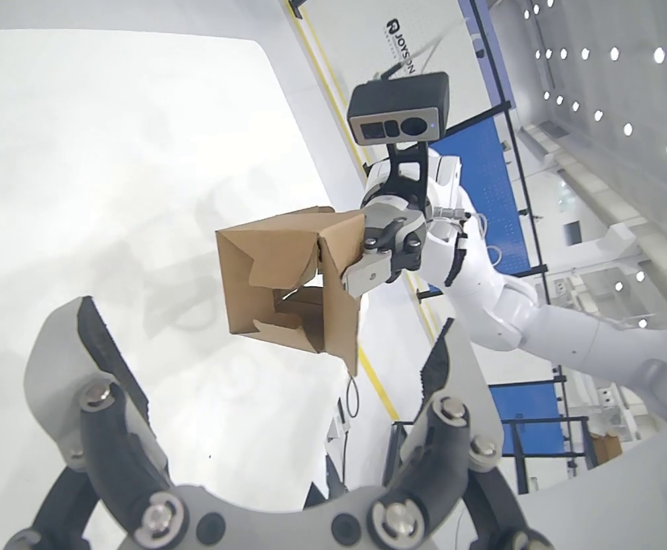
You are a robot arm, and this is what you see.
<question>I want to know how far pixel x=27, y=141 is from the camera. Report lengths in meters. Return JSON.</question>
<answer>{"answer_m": 0.210}</answer>
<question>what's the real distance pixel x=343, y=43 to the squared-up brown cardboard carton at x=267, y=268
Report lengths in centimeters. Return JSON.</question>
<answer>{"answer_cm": 310.3}</answer>
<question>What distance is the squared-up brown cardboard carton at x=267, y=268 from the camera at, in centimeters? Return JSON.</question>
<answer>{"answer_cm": 20.1}</answer>
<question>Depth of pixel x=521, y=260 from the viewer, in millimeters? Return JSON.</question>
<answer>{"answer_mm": 3072}</answer>
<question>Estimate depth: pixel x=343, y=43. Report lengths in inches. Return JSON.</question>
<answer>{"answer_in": 105.9}</answer>
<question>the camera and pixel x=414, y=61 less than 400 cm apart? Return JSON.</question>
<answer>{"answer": true}</answer>
